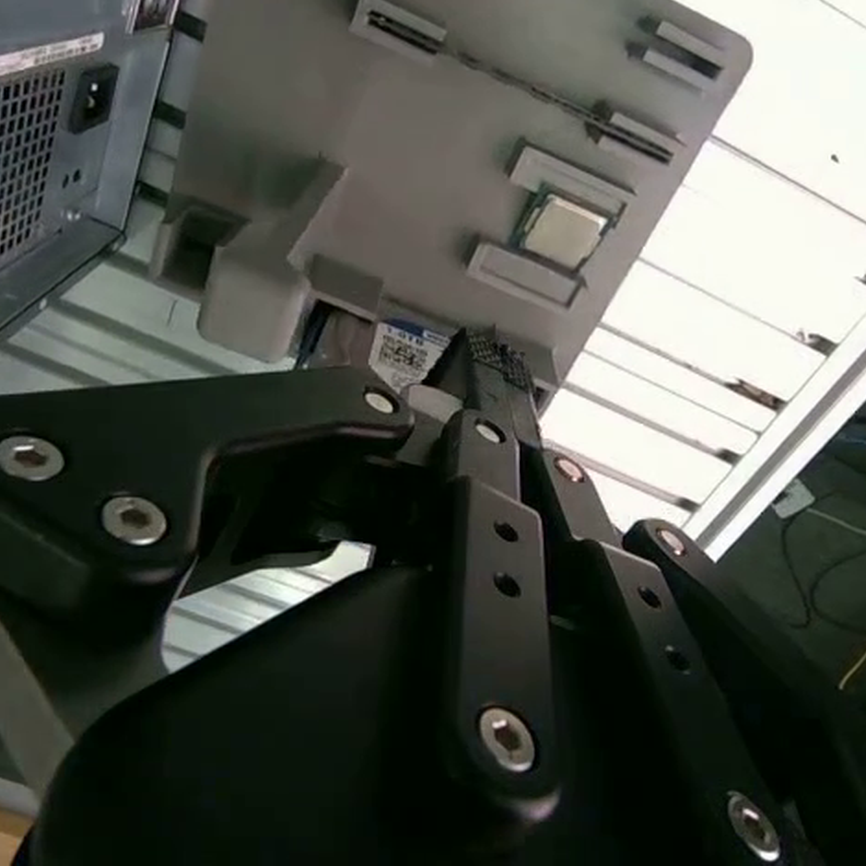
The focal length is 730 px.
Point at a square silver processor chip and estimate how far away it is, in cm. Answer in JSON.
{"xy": [561, 231], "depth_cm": 33.8}
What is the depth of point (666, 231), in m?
0.35
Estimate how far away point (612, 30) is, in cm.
30.1
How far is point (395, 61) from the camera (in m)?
0.31
